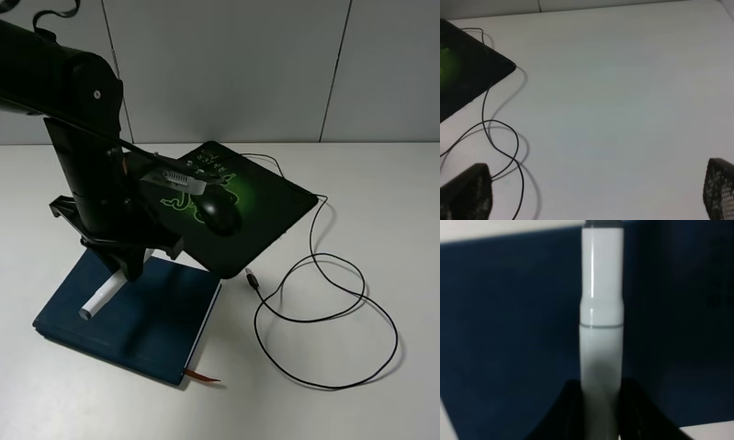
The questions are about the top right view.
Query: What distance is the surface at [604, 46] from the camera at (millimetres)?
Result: 585 mm
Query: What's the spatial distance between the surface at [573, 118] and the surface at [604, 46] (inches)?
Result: 7.9 in
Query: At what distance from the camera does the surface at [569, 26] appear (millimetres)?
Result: 637 mm
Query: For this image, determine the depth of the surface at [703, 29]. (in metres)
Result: 0.610 m
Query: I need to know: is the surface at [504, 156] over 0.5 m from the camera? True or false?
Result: false
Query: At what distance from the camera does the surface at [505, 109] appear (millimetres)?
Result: 483 mm
